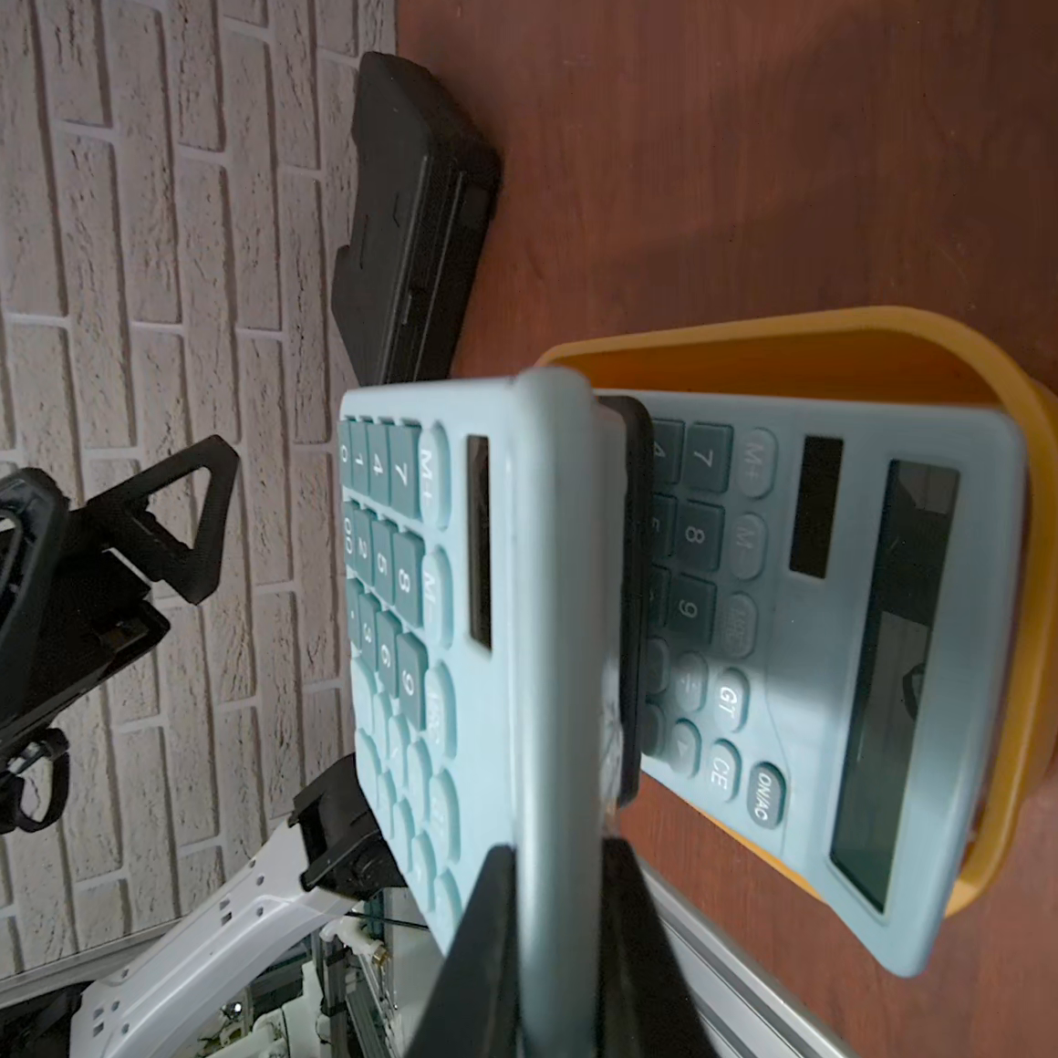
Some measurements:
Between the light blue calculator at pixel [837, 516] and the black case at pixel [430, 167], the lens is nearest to the light blue calculator.
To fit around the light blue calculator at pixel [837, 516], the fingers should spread 9.2 centimetres.
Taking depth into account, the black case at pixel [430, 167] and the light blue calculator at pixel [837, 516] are 39.4 centimetres apart.
